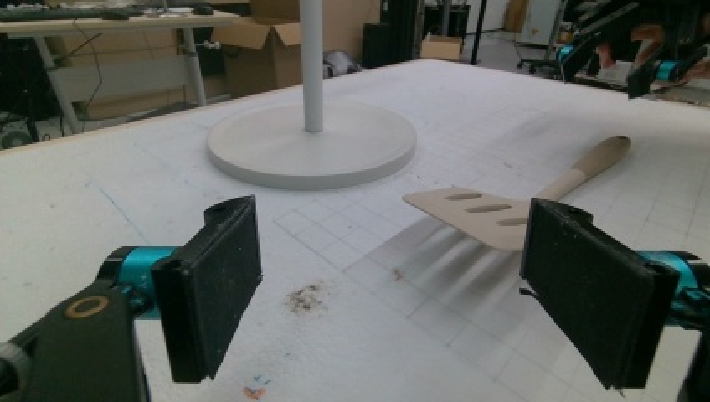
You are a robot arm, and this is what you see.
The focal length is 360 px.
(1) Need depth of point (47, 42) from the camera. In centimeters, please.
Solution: It's about 153.3 cm away.
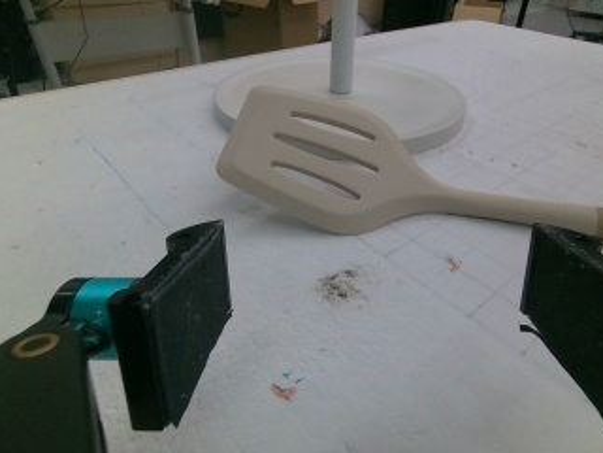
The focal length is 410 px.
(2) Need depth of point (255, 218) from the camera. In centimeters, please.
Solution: It's about 21.8 cm away.
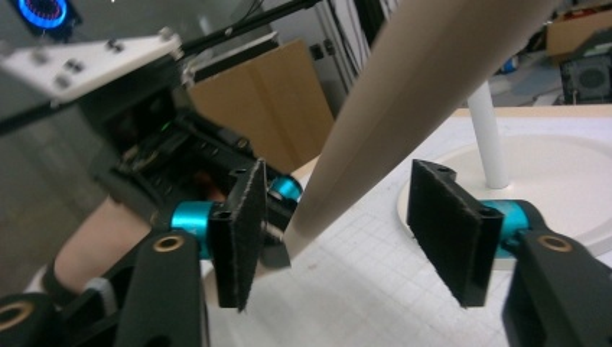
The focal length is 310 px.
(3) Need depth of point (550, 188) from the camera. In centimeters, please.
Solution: It's about 27.8 cm away.
